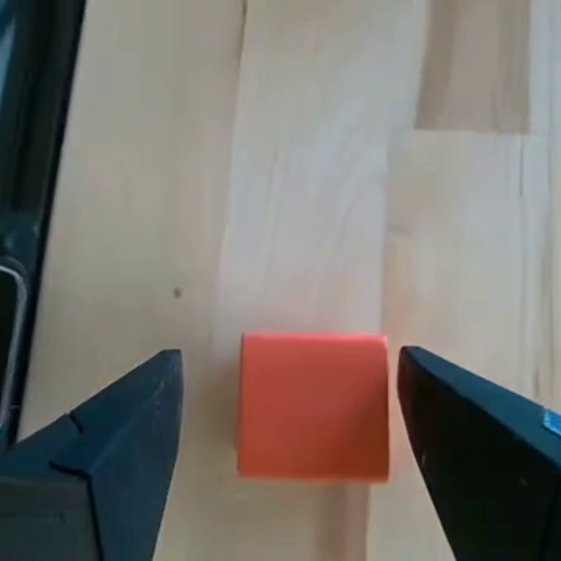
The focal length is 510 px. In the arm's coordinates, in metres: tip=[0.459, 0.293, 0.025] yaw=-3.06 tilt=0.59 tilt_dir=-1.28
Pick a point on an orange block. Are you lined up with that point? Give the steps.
Orange block: pixel (312, 399)
Going straight down, the gripper lands at: (297, 367)
Gap right in the picture ≈ 0.003 m
Gap up in the picture ≈ -0.006 m
Picture right, in the arm's axes = (cos(yaw), sin(yaw)) = (cos(-3.06), sin(-3.06)) = (-0.997, -0.082)
Picture up, in the arm's axes = (-sin(yaw), cos(yaw)) = (0.082, -0.997)
Move = gap right * picture right + gap up * picture up = 0.003 * (-0.997, -0.082) + (-0.006) * (0.082, -0.997) = (-0.003, 0.006) m
Goal = tip + move = (0.459, 0.293) + (-0.003, 0.006) = (0.456, 0.299) m
Distance to move = sqrt((-0.003)^2 + 0.006^2) = 0.007 m
Lined up (within 0.02 m)? 0.007 < 0.02, so yes
